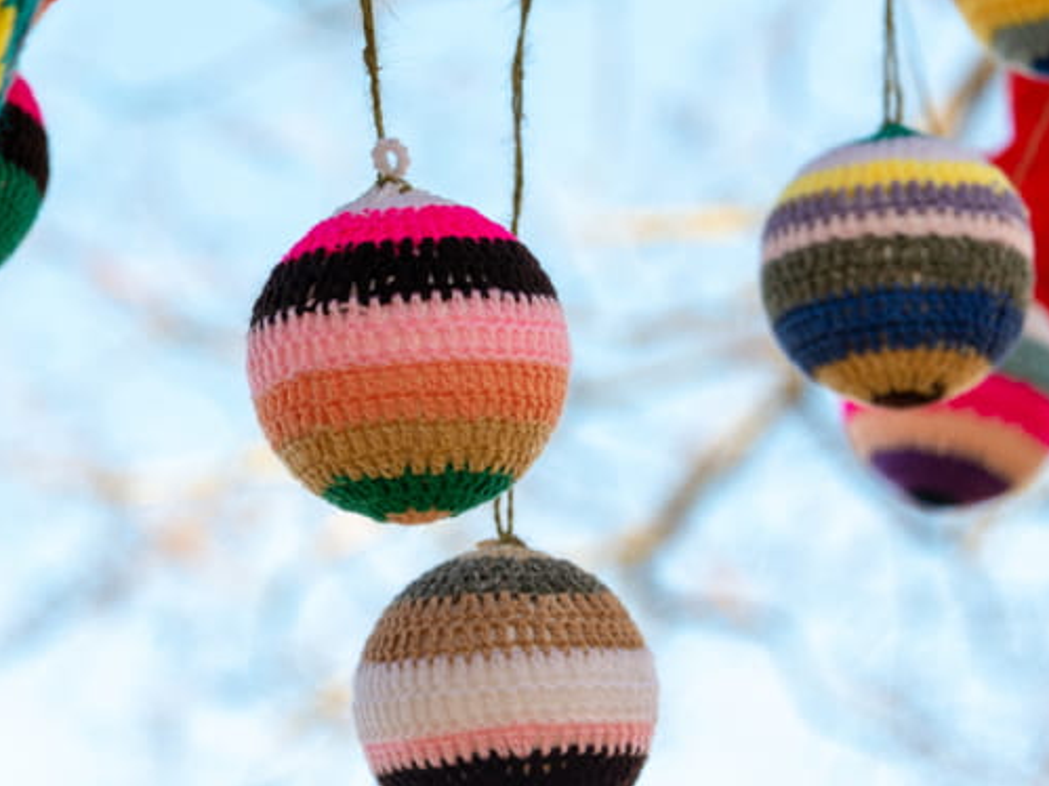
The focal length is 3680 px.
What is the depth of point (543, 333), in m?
0.903
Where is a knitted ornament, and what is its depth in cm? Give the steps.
Position in the image: (408, 354)
Endpoints: (392, 143), (421, 522)
Size in pixels = sqrt((421 - 392)**2 + (522 - 143)**2) = 380 px
True size ~ 9.3 cm
Depth = focal length * true size / size in pixels = 3680 * 9.3 / 380 = 90.1 cm
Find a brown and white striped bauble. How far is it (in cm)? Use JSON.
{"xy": [505, 700], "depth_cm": 95.1}
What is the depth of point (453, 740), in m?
0.955
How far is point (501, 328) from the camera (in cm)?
89.4
